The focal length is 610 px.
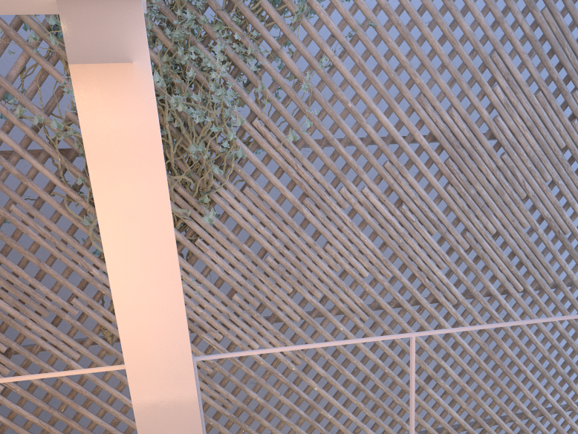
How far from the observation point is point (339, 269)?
3196 millimetres

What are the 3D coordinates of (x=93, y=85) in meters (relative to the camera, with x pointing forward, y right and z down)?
(1.36, -0.37, -0.22)

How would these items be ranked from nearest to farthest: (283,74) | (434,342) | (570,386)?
(283,74)
(570,386)
(434,342)

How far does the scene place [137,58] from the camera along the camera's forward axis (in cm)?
138

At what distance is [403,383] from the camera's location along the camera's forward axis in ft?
10.9

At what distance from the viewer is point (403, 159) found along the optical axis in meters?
4.65

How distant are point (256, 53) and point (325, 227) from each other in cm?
75

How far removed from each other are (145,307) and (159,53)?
178cm

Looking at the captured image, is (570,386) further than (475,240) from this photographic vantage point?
Yes

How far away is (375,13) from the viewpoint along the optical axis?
3.32m

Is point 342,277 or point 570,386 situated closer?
point 342,277

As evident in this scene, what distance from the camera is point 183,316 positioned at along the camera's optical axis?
1.39 metres

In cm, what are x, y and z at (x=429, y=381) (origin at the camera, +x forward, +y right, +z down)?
(342, 80, 87)

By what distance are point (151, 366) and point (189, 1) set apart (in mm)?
1974

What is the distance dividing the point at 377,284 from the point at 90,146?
3.46 metres

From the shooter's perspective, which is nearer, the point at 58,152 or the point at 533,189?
the point at 58,152

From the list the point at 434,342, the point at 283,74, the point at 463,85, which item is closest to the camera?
the point at 283,74

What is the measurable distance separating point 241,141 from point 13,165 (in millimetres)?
961

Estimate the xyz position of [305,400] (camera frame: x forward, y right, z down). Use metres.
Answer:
(3.14, 0.08, 0.89)

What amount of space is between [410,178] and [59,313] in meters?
1.78

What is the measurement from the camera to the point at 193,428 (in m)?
1.39

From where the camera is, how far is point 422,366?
335 centimetres

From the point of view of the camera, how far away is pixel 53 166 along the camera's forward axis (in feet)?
13.8
